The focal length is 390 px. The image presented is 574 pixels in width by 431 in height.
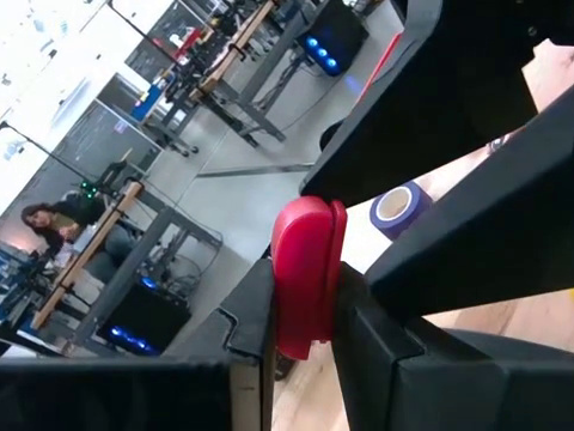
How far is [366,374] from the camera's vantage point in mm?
72

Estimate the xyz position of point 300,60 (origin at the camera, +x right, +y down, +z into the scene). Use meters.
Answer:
(0.132, -1.550, 3.892)

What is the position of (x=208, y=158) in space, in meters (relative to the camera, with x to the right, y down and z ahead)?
(-0.932, -0.671, 4.549)

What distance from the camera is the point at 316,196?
0.097m

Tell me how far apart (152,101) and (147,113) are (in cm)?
13.5

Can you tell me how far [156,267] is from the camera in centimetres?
316.9

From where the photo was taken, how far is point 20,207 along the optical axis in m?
3.533

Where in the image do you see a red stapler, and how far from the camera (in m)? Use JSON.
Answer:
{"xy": [304, 293], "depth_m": 0.089}

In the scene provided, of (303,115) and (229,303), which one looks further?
(303,115)

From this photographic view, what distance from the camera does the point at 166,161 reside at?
4229 millimetres

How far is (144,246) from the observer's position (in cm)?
295.6

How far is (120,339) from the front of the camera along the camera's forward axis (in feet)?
8.880

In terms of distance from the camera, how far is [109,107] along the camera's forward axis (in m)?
3.883

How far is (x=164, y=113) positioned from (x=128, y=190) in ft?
4.760

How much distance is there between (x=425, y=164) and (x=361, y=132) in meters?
0.023

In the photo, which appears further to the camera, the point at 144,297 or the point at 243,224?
the point at 243,224

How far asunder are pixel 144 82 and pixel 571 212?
4.474 metres

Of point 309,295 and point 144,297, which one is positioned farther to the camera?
point 144,297
